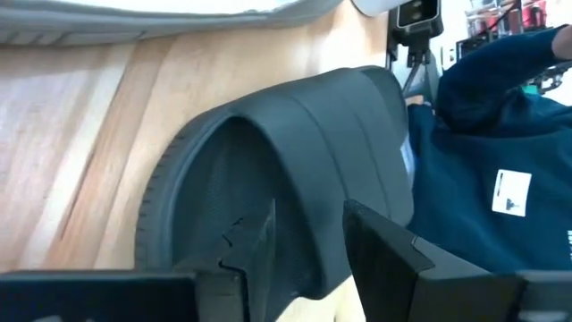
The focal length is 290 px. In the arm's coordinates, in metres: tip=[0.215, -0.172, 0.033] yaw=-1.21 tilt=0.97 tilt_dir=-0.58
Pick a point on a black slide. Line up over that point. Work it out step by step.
Black slide: pixel (292, 148)
Spot straight below the gripper: (222, 213)
Offset right in the image ≈ -0.003 m
Offset up in the image ≈ 0.026 m
Image right, in the arm's axes = (cos(yaw), sin(yaw)) = (cos(-1.21), sin(-1.21)) = (0.353, -0.936)
Image up, in the arm's axes = (-sin(yaw), cos(yaw)) = (0.936, 0.353)
Move = offset right × image right + offset up × image up = -0.003 × (0.353, -0.936) + 0.026 × (0.936, 0.353) = (0.023, 0.012) m
Goal = tip + move = (0.215, -0.172) + (0.023, 0.012) = (0.238, -0.160) m
Length of the move = √(0.023² + 0.012²) = 0.026 m
Already lined up (within 0.02 m)? 0.026 ≥ 0.02, so no
